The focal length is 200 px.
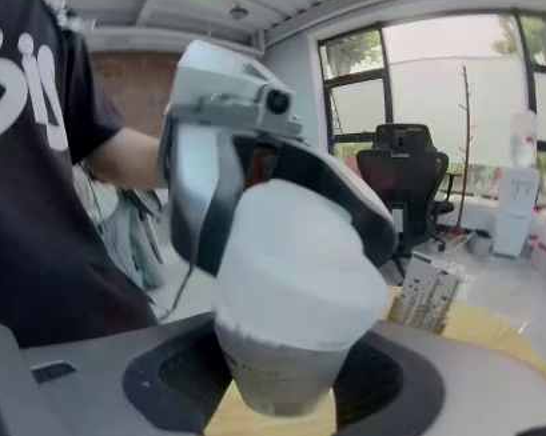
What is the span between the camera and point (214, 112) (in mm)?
115

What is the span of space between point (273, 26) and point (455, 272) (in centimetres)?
376.5

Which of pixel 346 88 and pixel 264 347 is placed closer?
pixel 264 347

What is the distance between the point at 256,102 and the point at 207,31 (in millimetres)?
3316

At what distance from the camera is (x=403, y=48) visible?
1.74 meters

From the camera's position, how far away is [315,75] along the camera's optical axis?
2.48 m

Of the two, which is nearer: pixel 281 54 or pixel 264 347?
pixel 264 347

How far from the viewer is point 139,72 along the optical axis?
1903 millimetres

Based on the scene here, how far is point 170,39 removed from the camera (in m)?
1.77

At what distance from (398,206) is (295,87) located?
8.278ft

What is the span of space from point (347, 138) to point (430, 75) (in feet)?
4.61

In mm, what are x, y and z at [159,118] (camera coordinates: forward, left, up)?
(2220, 1454, 1264)

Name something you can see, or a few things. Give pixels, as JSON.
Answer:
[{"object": "lid", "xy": [287, 268]}]

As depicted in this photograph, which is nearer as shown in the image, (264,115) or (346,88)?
(264,115)

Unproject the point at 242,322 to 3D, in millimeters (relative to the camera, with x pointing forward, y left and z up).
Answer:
(74, 12, -41)

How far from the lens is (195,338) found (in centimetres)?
7.7

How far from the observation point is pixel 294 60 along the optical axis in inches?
100.21

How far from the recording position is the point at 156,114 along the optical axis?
2.18 metres
